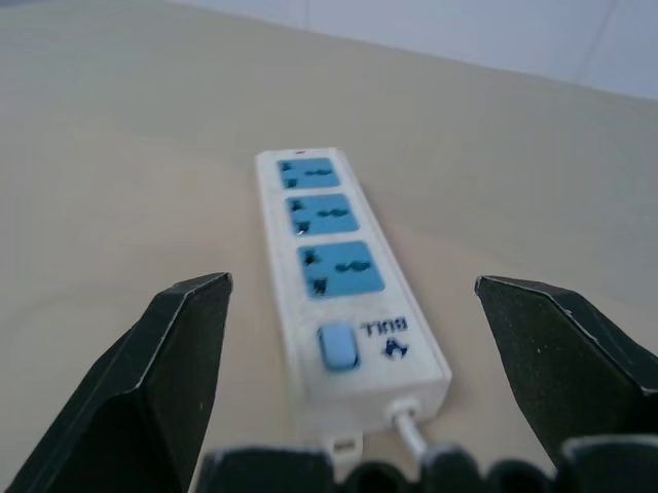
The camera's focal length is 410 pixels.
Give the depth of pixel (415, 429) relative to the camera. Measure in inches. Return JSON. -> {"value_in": 6.2}
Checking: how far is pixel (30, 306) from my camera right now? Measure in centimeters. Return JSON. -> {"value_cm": 19.6}
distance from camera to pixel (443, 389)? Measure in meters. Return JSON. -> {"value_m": 0.151}
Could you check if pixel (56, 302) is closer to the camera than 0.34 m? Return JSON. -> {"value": true}
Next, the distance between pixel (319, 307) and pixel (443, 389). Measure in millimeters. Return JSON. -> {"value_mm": 57}
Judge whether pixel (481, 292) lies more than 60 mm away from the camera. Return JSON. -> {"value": true}
